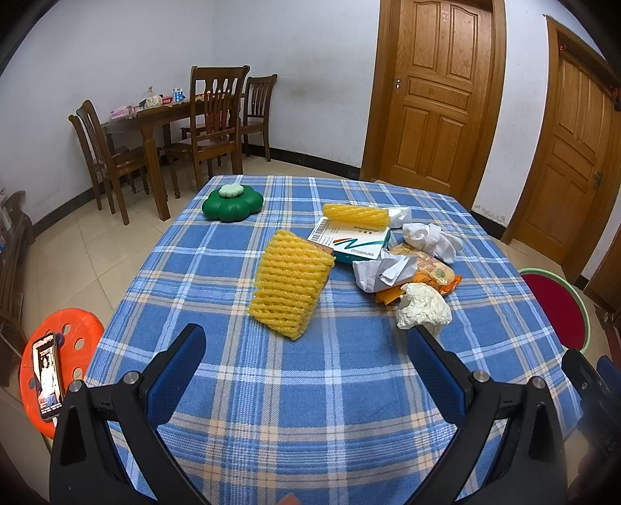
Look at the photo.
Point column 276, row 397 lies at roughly 156 mm from the camera.
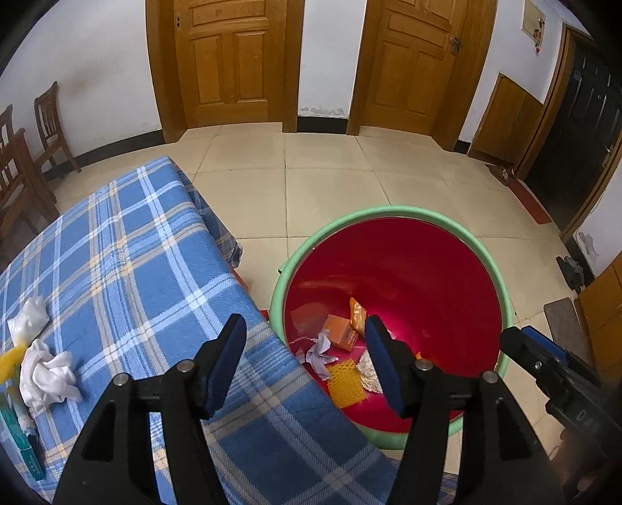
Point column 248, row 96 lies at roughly 1413 mm from the camera.
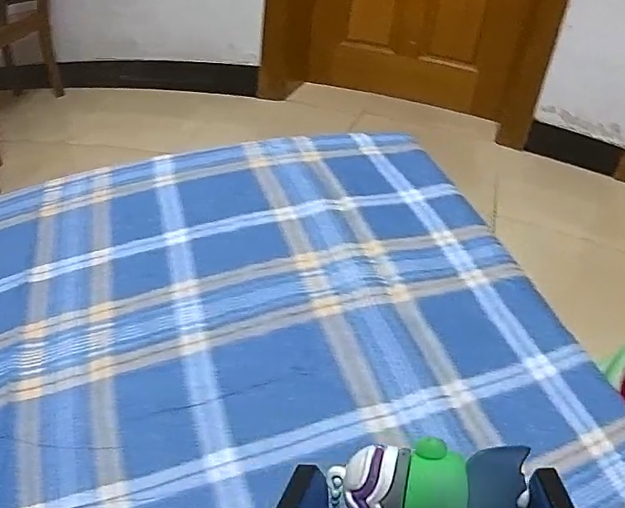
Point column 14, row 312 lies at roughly 249 mm from the camera.
